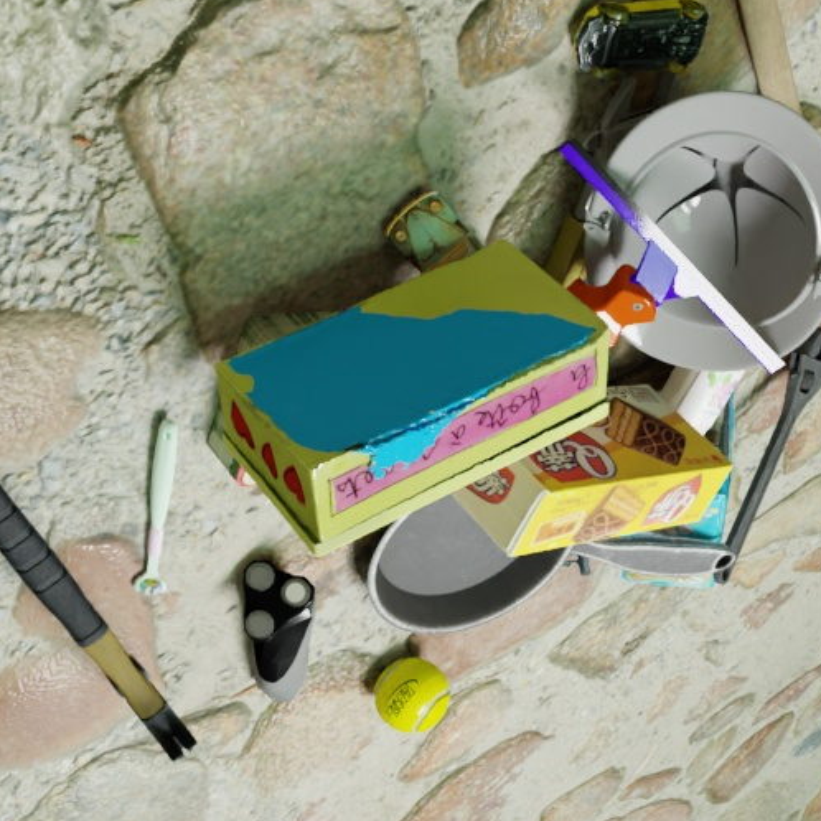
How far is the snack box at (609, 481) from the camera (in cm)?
114.1
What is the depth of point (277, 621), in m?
1.129
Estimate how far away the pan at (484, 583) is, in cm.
127.4
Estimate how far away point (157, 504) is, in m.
0.999
